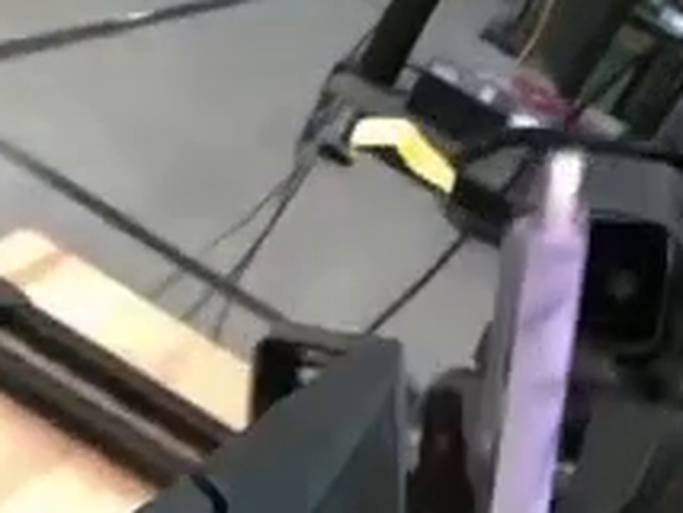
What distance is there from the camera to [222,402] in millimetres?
799

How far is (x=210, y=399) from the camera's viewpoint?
31.22 inches

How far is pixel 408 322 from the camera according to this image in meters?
2.955

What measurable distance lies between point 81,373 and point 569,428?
524 mm

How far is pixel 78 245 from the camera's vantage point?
250.9cm

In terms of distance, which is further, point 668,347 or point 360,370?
point 668,347

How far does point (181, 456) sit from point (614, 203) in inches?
19.61

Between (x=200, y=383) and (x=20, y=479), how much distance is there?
0.176m

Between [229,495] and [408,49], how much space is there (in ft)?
3.667

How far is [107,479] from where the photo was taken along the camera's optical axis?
2.265 feet

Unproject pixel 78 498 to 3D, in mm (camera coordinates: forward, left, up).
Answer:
(664, 157, -146)

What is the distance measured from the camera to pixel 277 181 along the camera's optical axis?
3.299m

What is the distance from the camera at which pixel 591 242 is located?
0.915 feet

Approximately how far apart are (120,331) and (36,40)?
2.712 meters

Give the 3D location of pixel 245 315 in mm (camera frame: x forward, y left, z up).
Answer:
(2600, 226, -141)

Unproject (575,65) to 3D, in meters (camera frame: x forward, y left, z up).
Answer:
(1.109, -0.258, 0.209)

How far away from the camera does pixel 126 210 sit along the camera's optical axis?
2.728m

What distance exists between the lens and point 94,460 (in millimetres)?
698

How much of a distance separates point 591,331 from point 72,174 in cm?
259.4
